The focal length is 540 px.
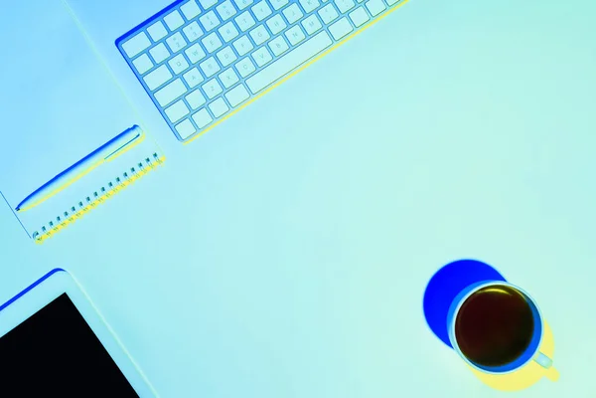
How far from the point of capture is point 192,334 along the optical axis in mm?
762

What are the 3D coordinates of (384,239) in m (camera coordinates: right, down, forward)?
(0.12, 0.06, 0.77)

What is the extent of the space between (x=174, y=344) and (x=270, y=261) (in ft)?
0.59

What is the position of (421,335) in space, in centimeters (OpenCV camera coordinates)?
(18, 20, 77)

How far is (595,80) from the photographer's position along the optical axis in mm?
785

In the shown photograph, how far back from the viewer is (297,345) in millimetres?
767

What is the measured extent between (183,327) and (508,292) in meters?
0.45

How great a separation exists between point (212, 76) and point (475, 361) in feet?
1.73

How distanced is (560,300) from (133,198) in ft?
2.06

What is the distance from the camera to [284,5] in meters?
0.74

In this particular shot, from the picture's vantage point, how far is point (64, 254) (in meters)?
0.75

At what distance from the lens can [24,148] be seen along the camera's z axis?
2.40 ft

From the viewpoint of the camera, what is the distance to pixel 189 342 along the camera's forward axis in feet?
2.50

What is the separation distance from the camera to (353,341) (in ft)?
2.52

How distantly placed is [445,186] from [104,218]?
1.59ft

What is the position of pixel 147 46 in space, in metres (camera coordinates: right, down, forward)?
(-0.21, -0.21, 0.74)

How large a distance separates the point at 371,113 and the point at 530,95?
9.3 inches

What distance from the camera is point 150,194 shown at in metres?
0.75
